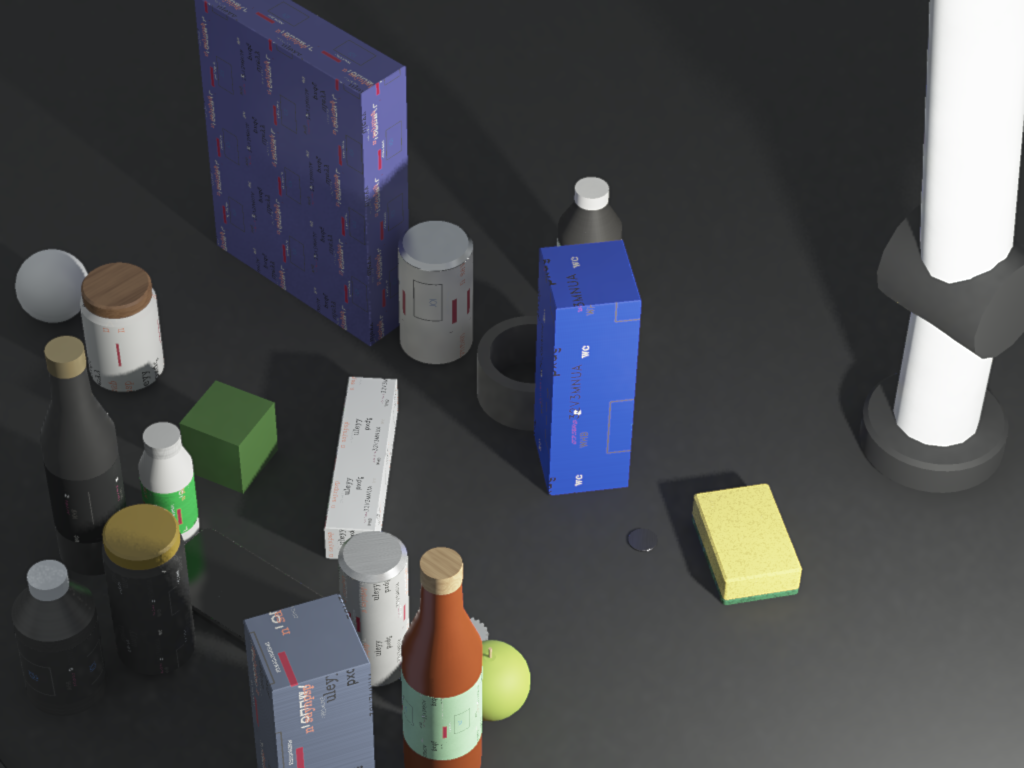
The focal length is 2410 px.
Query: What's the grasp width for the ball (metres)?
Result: 0.06 metres
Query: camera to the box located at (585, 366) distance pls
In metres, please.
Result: 1.97 metres
